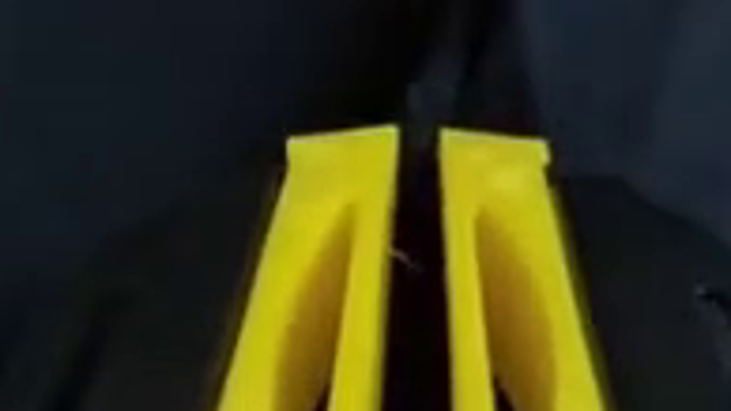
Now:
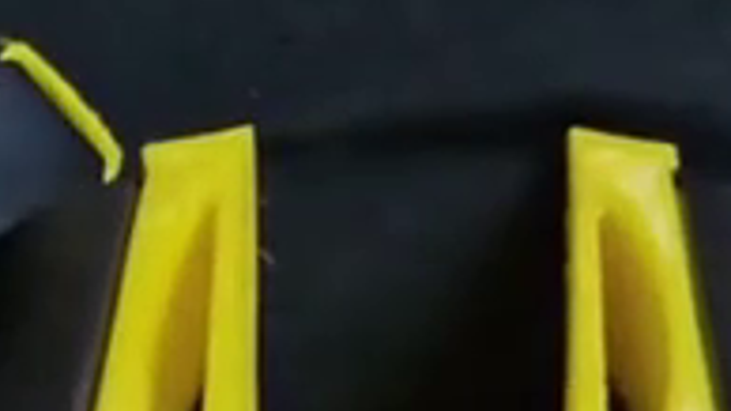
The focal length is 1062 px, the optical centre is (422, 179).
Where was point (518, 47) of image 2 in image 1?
[52, 80]
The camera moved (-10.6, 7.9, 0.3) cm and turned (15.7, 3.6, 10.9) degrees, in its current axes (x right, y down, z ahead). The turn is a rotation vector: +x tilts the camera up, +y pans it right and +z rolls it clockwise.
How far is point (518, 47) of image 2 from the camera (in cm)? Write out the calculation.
Same point in image 1: (52, 80)
Lens distortion: too large to triangulate
Depth by eye ≈ 20.2 cm
